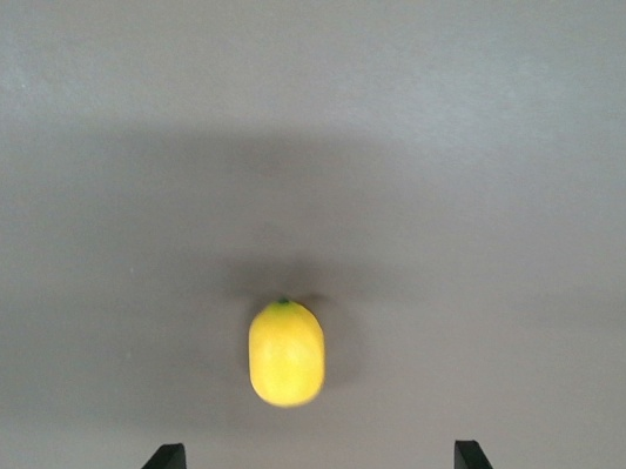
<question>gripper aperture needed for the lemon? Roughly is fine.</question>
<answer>About 59 millimeters.</answer>
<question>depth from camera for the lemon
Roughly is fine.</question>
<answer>About 346 millimeters.</answer>
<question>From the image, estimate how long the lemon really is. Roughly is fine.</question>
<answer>About 86 millimeters.</answer>
